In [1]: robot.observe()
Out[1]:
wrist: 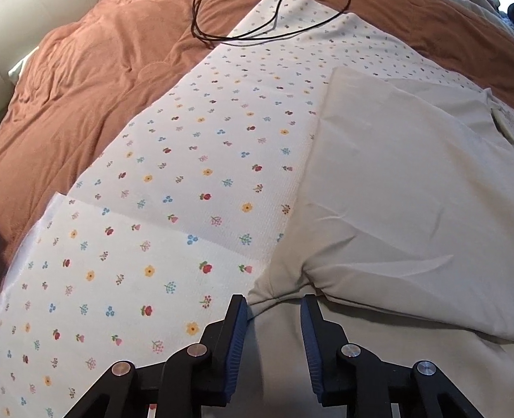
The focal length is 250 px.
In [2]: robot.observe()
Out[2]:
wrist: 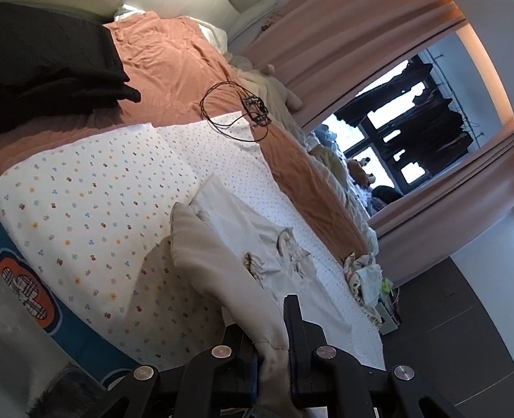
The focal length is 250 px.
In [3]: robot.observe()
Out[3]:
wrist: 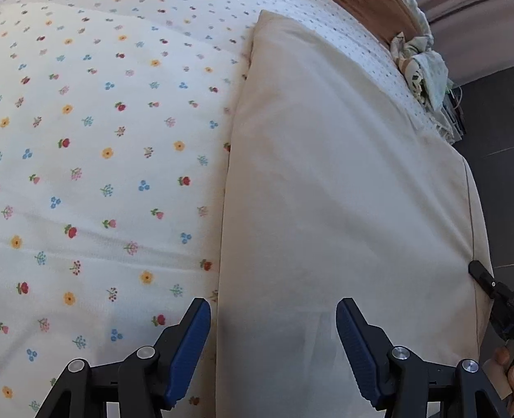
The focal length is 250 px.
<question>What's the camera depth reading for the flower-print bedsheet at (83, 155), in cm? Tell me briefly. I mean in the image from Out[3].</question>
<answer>Estimated at 11.6 cm.</answer>
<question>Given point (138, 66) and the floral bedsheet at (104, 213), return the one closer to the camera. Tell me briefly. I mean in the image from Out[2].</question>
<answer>The floral bedsheet at (104, 213) is closer to the camera.</answer>
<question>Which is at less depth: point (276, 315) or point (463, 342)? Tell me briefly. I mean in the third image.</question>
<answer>Going with point (276, 315).</answer>
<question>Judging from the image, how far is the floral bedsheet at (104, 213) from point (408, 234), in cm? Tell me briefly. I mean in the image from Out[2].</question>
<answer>Close to 214.7 cm.</answer>
